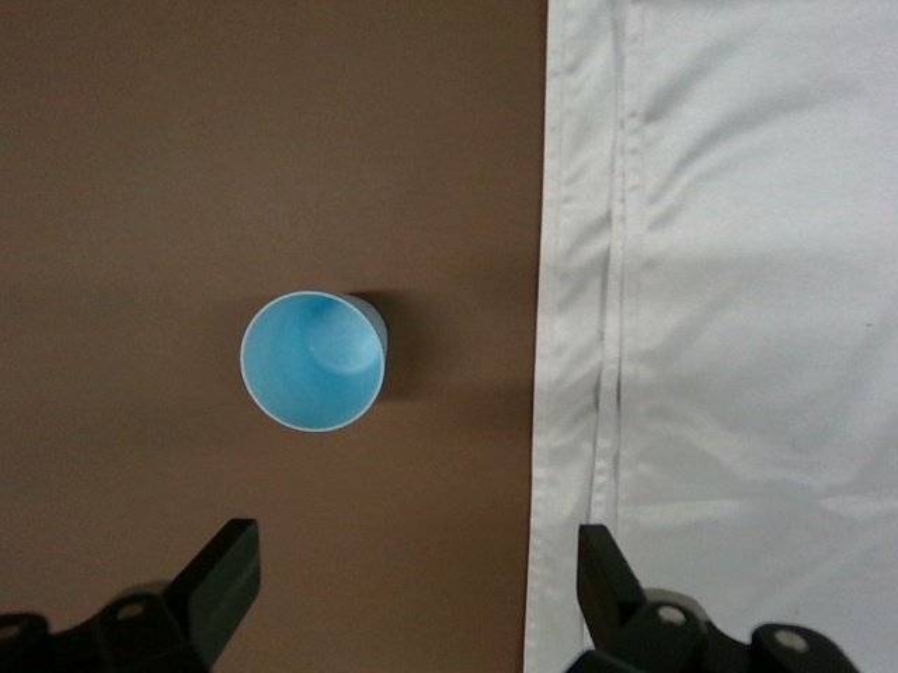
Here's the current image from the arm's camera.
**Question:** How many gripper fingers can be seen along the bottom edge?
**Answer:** Two fingers

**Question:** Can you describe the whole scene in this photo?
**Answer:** A light blue cup sits on a plain brown surface, seen from above. A white cloth with a stitched edge and some wrinkles covers the right side. Two black gripper fingers reach in from the bottom of the view.

**Question:** Which ways, and how much each, should the gripper shift so its fingertips land on the layered cloth at [730, 323]?
**Answer:** Right: 7.6 inches, up: 2.3 inches, forward: 7.8 inches.

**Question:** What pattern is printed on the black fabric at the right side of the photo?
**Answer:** The fabric on the right is white, not black, and has no printed pattern.

